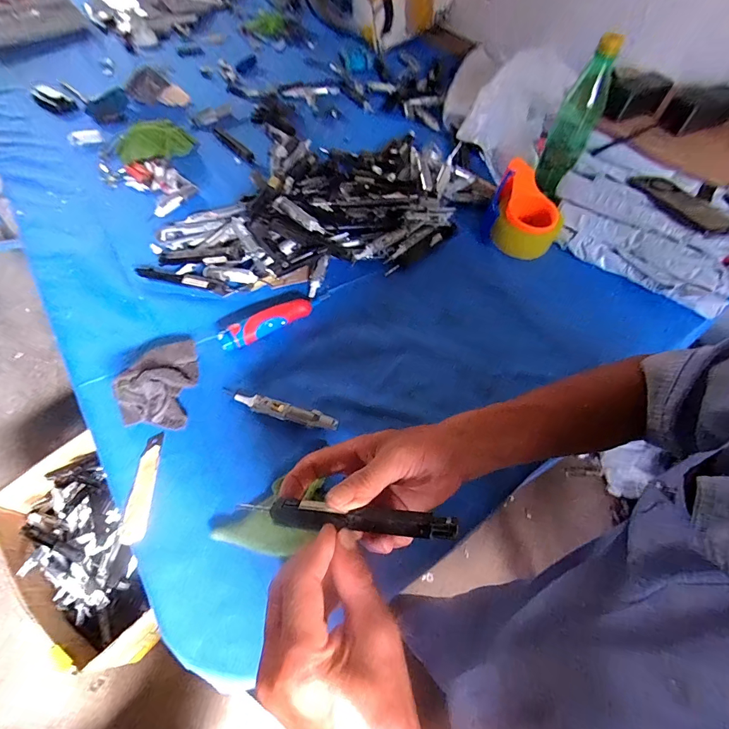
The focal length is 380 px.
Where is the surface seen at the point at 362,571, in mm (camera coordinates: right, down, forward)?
(-1, 135, 245)

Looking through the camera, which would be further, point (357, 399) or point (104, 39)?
point (104, 39)

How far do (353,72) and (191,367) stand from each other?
2.816ft

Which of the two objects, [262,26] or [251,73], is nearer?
[251,73]

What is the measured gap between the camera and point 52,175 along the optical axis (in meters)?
0.713

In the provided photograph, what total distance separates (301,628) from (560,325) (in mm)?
515

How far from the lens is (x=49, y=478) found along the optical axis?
2.864 feet

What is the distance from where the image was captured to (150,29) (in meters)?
1.056

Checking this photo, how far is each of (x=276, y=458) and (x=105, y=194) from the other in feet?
1.987

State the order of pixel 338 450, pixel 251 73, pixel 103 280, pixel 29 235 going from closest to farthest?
pixel 338 450 → pixel 103 280 → pixel 29 235 → pixel 251 73

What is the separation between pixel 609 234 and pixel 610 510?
0.764 metres

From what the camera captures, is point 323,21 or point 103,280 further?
point 323,21

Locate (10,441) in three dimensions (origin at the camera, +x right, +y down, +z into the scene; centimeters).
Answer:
(-98.3, 21.4, 106.5)

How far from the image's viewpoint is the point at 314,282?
56.1 centimetres

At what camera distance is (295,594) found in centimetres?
21.5

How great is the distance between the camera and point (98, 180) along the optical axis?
70.3cm

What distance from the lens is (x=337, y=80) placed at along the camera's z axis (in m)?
0.913

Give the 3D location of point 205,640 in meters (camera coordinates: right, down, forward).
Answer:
(-0.139, 0.243, 0.332)

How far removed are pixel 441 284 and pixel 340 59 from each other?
0.795 m

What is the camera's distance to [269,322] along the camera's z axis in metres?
0.506

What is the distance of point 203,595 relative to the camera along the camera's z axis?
0.351 metres

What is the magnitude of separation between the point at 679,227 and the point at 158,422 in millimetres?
744

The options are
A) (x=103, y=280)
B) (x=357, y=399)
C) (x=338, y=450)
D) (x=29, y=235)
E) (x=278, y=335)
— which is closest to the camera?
(x=338, y=450)
